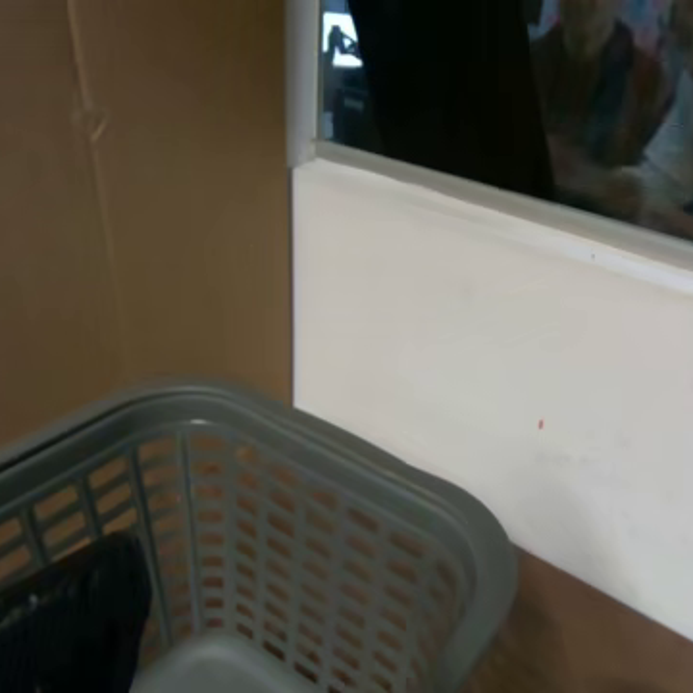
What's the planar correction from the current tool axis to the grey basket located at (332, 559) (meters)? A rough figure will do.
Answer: The gripper should go 0.08 meters left and 0.26 meters down.
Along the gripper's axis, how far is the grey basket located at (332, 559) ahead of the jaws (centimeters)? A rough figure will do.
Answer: Approximately 26 centimeters.
